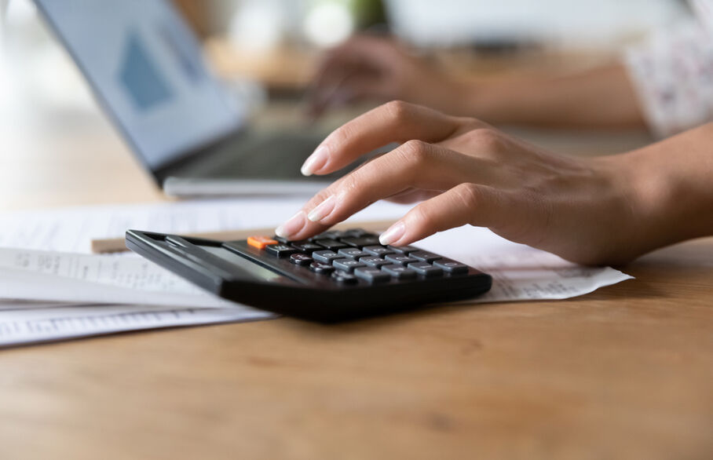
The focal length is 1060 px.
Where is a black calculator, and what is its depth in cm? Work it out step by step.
Location: (315, 272)
Edge pixels: (126, 244), (488, 288)
Size in pixels = √((488 − 126)² + (288 − 244)²) = 365 px
Physical size ≈ 15.5 cm
Depth = focal length × physical size ÷ size in pixels = 1060 × 15.5 ÷ 365 = 45.0 cm
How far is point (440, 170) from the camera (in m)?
0.490
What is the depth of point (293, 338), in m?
0.426
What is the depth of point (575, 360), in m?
0.411
